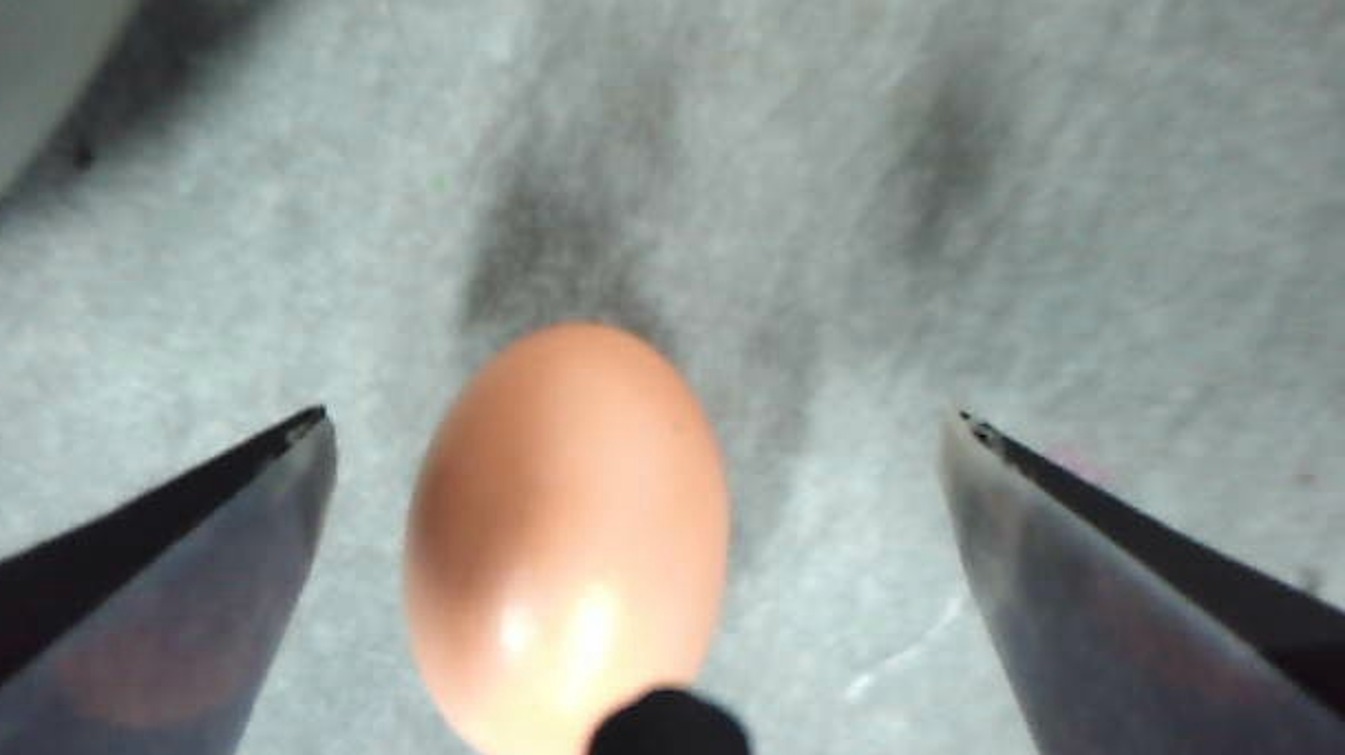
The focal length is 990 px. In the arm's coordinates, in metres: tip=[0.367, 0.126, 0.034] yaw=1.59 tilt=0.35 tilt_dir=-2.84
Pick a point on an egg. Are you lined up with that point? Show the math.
Egg: at (568, 544)
Spot straight below the gripper: (655, 434)
Error right in the picture ~ -0.008 m
Error up in the picture ~ -0.010 m
Picture right, in the arm's axes = (cos(yaw), sin(yaw)) = (cos(1.59), sin(1.59)) = (-0.019, 1.000)
Picture up, in the arm's axes = (-sin(yaw), cos(yaw)) = (-1.000, -0.019)
Move = error right * picture right + error up * picture up = -0.008 * (-0.019, 1.000) + (-0.010) * (-1.000, -0.019) = (0.010, -0.008) m
Goal = tip + move = (0.367, 0.126) + (0.010, -0.008) = (0.377, 0.118) m
Length of the move = sqrt(0.010**2 + (-0.008)**2) = 0.013 m
Lined up (within 0.02 m)? 0.013 < 0.02, so yes
